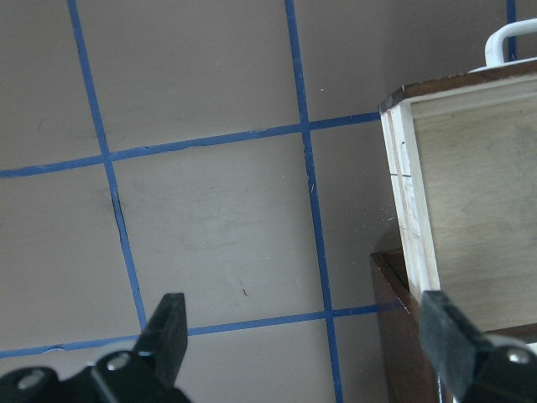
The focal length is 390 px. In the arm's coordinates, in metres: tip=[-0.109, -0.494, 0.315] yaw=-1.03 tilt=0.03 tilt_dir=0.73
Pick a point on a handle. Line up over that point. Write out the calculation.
Handle: pixel (523, 27)
Spot straight below the gripper: (292, 186)
Offset right in the image: about 0.175 m
Offset up in the image: about 0.140 m
Image right, in the arm's axes = (cos(yaw), sin(yaw)) = (cos(-1.03), sin(-1.03)) = (0.515, -0.857)
Image up, in the arm's axes = (-sin(yaw), cos(yaw)) = (0.857, 0.515)
Move = offset right * image right + offset up * image up = 0.175 * (0.515, -0.857) + 0.140 * (0.857, 0.515) = (0.210, -0.078) m
Goal = tip + move = (-0.109, -0.494) + (0.210, -0.078) = (0.101, -0.572) m
Distance to move = sqrt(0.210^2 + (-0.078)^2) = 0.224 m
Lined up already (within 0.02 m)? 0.224 >= 0.02, so no
